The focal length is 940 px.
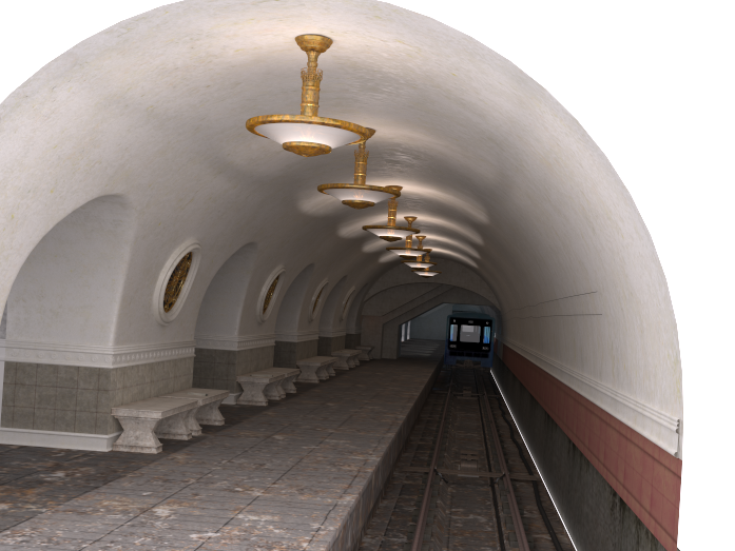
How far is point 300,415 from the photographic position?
51.8 ft

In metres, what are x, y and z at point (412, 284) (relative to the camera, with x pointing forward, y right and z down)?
(36.17, 1.76, 0.37)

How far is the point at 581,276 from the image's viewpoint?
33.4 feet

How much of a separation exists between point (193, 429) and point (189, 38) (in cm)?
670

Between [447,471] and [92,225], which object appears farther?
[447,471]

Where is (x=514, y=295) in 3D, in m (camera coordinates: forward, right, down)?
(23.56, 3.72, 0.51)

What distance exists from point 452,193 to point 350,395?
6.49m

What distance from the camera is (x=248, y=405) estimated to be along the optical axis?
1697cm

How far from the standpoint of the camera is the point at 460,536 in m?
12.5

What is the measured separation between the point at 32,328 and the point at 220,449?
2.66 meters

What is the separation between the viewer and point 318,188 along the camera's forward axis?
1115 centimetres

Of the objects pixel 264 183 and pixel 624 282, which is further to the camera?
pixel 264 183

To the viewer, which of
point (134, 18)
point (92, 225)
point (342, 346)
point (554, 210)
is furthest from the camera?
point (342, 346)

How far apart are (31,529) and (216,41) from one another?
405 centimetres

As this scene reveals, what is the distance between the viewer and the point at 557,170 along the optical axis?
8073 mm

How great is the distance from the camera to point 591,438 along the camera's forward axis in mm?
10423

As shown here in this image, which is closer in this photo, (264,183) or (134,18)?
(134,18)

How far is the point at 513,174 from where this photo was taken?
33.4ft

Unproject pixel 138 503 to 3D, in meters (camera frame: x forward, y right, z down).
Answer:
(8.30, -2.03, 2.02)

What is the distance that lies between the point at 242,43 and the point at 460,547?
7197 millimetres

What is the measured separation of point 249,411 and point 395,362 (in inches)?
746

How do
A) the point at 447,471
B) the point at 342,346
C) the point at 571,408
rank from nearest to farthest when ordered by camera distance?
the point at 571,408
the point at 447,471
the point at 342,346

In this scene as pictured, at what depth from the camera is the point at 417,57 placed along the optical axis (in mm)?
7605
